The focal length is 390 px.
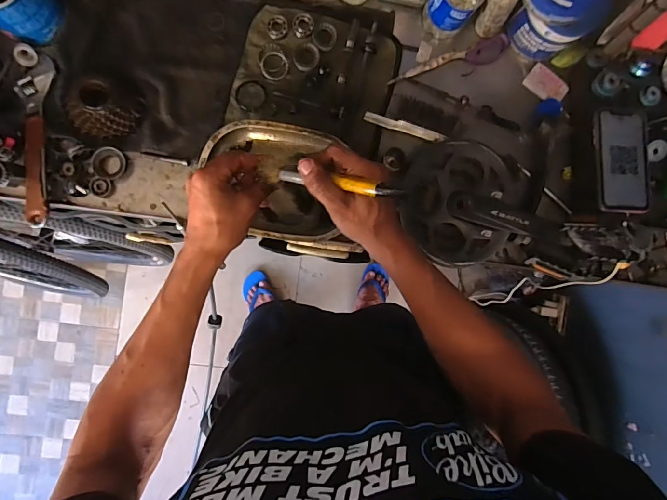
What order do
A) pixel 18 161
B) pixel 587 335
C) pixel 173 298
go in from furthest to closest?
pixel 587 335, pixel 18 161, pixel 173 298

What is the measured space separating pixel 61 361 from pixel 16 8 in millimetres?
1262

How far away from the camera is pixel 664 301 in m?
0.836

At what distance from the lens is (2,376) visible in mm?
1358

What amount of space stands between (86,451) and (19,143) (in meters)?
0.426

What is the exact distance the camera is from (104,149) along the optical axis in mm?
535

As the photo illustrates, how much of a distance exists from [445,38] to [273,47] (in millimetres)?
265

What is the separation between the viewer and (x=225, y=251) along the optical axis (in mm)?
414

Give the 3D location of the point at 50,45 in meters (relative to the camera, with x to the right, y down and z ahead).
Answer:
(-0.395, -0.286, 0.546)

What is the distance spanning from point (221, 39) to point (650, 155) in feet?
2.112

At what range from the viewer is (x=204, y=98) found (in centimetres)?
55.9

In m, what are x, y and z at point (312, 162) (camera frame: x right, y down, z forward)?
(-0.022, -0.090, 0.397)

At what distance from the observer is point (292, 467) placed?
25.0cm

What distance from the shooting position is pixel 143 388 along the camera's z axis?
37.6 cm

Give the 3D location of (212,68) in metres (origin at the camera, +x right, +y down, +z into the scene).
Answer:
(-0.175, -0.263, 0.562)

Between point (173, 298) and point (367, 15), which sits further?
point (367, 15)

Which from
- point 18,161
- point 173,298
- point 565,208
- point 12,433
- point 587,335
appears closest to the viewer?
point 173,298

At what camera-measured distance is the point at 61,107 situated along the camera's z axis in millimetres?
544

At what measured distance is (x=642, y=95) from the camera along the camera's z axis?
571mm

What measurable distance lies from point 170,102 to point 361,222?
351mm

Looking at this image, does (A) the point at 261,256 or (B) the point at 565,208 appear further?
(A) the point at 261,256

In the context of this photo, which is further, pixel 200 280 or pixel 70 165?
pixel 70 165

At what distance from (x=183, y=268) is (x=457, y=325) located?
0.293 metres
